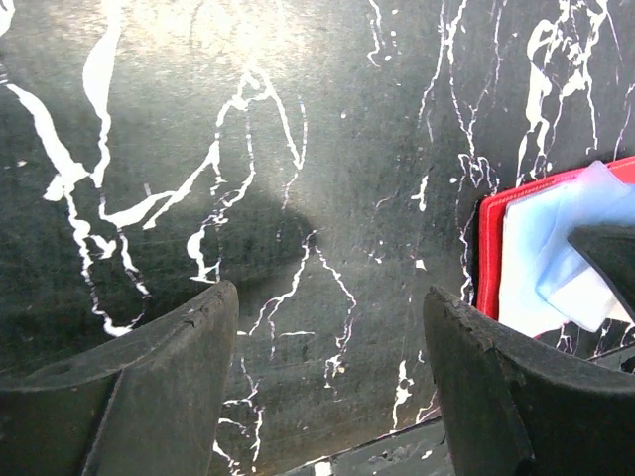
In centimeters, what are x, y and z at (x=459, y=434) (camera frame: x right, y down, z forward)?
(3.6, 4.9, 10.5)

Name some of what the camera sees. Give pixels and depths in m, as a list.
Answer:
- raised blue pocket leaf [608,212]: 0.225 m
- holder [490,239]: 0.216 m

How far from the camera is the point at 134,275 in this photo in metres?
0.145

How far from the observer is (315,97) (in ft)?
0.518

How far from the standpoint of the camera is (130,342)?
0.093 meters

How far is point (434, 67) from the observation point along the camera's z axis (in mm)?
178

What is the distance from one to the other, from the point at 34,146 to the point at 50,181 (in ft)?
0.035

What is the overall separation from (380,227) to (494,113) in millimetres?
81

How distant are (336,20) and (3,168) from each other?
0.115 m

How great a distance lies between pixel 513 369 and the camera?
0.075 meters

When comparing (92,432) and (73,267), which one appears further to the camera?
(73,267)

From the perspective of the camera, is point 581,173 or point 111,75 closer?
point 111,75

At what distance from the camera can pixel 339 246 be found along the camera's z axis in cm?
18.1

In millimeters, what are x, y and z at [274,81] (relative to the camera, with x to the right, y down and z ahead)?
(-15, -54, 150)

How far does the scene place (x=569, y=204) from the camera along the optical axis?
230 millimetres

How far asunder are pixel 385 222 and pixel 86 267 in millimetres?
116

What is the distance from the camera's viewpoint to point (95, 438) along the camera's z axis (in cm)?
6.3

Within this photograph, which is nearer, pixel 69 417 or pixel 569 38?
pixel 69 417
